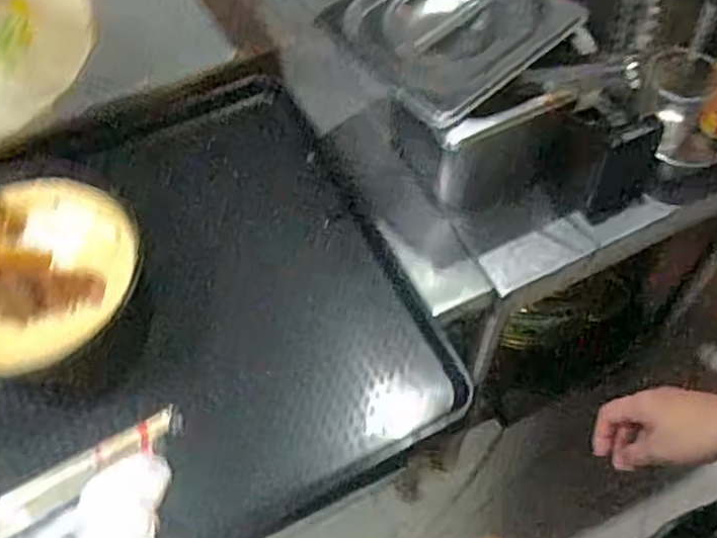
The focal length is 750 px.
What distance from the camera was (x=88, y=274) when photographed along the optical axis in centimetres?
61.3

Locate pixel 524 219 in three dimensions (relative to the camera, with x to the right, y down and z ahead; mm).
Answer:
(160, -47, 721)

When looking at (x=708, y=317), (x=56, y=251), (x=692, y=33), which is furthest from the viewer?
(x=708, y=317)

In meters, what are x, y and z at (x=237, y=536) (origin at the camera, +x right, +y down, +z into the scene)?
(-0.093, 0.208, 0.585)

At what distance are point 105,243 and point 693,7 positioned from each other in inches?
21.75

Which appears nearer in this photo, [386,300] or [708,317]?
[386,300]

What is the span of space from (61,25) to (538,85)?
1.556 ft

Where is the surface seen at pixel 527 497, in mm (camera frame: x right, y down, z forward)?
(306, 414, 1347)

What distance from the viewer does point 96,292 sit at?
609 mm

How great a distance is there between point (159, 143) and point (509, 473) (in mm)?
916

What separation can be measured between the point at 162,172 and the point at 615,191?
0.436 m

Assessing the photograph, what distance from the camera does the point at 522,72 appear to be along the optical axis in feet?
2.006

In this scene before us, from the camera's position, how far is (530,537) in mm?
1336

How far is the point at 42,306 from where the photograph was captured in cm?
60.1

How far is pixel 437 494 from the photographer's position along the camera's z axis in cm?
135.3

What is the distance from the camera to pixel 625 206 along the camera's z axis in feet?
2.373

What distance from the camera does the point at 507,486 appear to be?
4.435ft

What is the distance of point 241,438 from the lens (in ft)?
2.036

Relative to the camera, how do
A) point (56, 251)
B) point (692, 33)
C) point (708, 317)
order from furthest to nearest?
point (708, 317) → point (692, 33) → point (56, 251)

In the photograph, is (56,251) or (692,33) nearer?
(56,251)

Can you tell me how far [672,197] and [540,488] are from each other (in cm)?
77.3

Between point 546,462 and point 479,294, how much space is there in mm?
777
